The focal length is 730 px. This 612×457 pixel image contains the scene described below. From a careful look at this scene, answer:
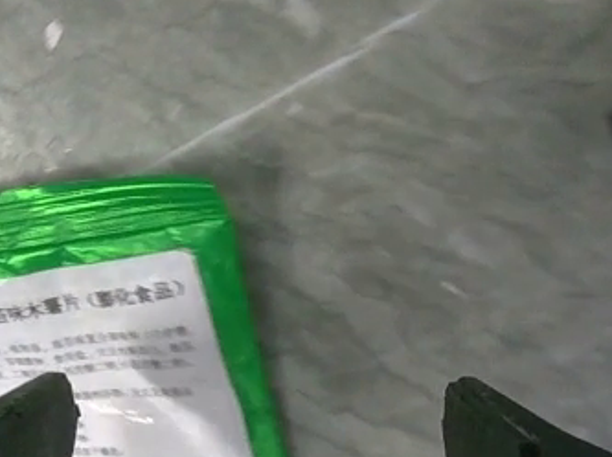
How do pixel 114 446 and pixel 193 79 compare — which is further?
pixel 114 446

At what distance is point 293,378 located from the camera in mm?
171

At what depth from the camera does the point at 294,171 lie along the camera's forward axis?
15.9 cm

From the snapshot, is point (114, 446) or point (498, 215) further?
point (114, 446)

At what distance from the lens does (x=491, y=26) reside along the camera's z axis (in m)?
0.15

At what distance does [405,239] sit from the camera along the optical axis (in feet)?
0.52

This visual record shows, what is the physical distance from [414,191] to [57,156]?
0.264ft

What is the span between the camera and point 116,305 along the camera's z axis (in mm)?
160

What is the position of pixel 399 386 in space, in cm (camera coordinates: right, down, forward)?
(2.2, 3.7, 16.8)

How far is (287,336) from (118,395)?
0.04 m

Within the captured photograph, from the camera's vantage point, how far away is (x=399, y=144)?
0.509 feet

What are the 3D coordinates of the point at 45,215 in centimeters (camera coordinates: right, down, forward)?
(-5.7, -0.3, 15.6)

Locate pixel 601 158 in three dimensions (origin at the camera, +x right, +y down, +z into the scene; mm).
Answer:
(60, -14, 151)

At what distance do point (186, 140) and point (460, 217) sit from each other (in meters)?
0.06

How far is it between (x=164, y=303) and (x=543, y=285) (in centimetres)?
8.3

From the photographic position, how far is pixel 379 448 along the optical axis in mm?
172

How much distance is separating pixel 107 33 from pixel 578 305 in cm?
11.7

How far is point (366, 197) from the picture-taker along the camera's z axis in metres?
0.16

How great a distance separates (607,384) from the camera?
0.530 ft

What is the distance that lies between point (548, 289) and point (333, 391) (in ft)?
0.18
